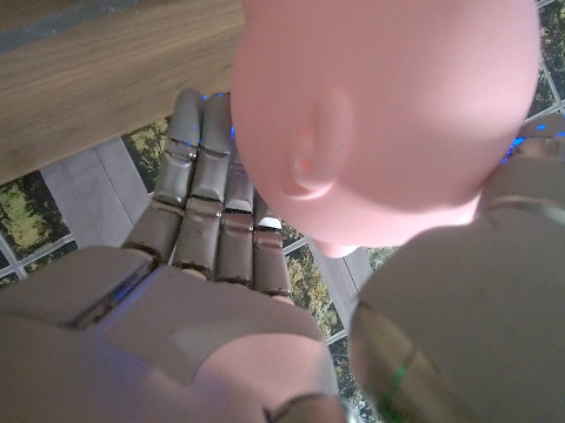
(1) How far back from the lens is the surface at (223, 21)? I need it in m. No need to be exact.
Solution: Around 0.31 m.
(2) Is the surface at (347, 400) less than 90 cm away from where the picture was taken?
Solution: Yep.
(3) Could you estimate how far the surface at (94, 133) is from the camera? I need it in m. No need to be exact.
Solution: Around 0.41 m.
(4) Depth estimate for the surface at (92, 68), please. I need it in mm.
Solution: Around 285 mm.
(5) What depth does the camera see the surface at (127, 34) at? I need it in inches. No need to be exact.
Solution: Around 10 in.
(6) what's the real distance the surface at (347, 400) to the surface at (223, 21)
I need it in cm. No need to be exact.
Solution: Around 65 cm.
